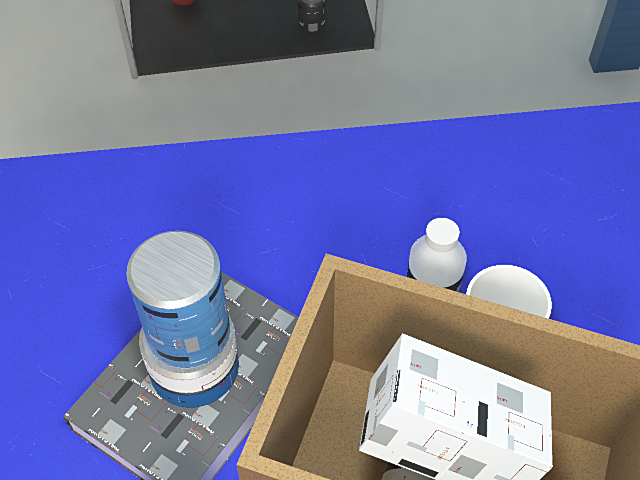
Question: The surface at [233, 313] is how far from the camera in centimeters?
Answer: 92.0 cm

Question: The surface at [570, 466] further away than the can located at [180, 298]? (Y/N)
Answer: Y

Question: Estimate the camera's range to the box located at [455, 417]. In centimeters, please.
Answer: 66.8 cm

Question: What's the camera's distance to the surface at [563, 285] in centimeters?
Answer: 97.7 cm

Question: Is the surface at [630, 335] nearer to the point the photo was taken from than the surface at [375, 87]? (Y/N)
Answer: Y

